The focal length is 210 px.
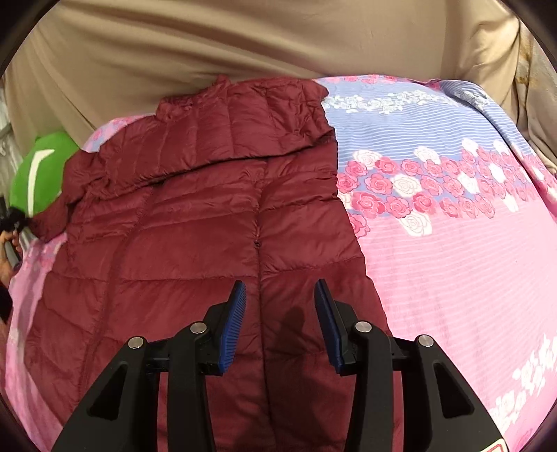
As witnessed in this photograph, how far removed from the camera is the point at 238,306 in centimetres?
10.3

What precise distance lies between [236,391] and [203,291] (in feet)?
0.28

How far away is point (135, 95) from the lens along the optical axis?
1.205ft

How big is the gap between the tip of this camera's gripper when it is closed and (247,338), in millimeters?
45

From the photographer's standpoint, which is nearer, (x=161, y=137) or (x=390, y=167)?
(x=390, y=167)

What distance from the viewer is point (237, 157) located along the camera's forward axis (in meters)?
0.27

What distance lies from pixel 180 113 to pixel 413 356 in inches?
20.51

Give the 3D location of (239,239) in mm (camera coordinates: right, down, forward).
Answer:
(-36, 5, 194)

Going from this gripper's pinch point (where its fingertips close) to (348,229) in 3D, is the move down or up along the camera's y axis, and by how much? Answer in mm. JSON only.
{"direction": "up", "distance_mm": 41}

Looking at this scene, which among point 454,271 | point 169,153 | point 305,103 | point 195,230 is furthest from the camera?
point 169,153

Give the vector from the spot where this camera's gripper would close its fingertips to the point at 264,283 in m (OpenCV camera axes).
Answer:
(-0.012, 0.002, 0.037)

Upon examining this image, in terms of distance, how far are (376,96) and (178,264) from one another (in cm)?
42.6

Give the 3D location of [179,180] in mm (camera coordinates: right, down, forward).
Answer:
(-143, -77, 278)

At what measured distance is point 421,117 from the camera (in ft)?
0.89

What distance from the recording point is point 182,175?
28.1 centimetres

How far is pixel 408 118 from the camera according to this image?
0.906 ft

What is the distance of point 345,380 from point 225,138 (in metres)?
0.32

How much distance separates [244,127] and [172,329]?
27.5 cm

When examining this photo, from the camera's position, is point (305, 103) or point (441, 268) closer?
point (441, 268)

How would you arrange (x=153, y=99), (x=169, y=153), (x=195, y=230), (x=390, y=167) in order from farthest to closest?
(x=153, y=99)
(x=169, y=153)
(x=390, y=167)
(x=195, y=230)

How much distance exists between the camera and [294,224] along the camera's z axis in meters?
0.19

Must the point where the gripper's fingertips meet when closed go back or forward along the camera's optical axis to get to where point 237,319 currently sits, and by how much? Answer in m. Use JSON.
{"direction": "back", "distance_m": 0.031}

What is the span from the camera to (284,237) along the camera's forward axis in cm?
18.8

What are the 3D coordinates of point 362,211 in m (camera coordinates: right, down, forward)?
(0.086, -0.023, 0.212)

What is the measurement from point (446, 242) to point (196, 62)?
1.745 feet

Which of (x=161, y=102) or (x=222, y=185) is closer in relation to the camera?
(x=222, y=185)

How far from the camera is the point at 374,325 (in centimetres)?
7.6
